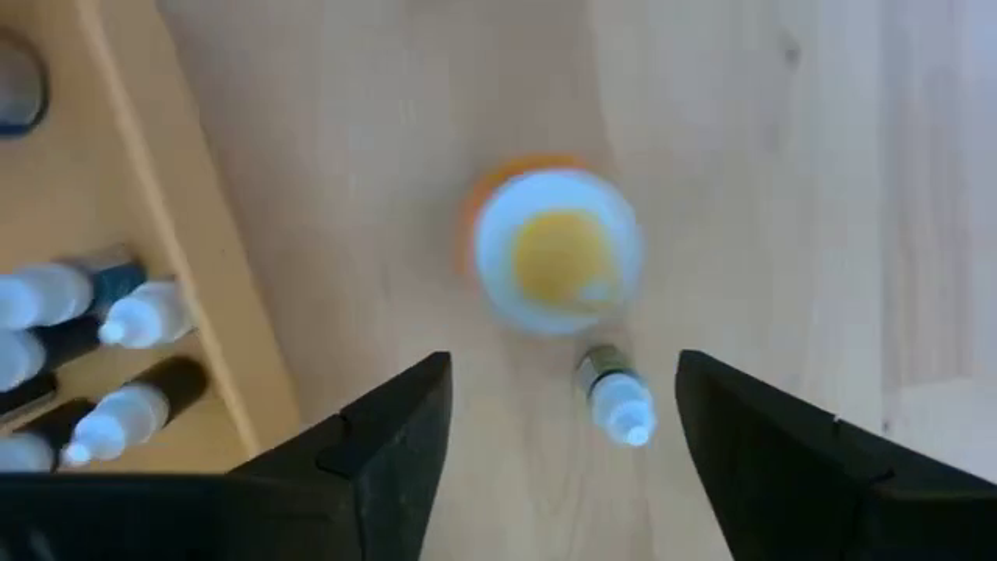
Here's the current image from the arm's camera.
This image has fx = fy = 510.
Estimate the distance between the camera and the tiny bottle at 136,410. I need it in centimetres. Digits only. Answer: 15.0
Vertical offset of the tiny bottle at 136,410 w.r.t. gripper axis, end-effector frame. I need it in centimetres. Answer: down: 3.2
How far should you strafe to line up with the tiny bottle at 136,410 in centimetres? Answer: left: 12.1
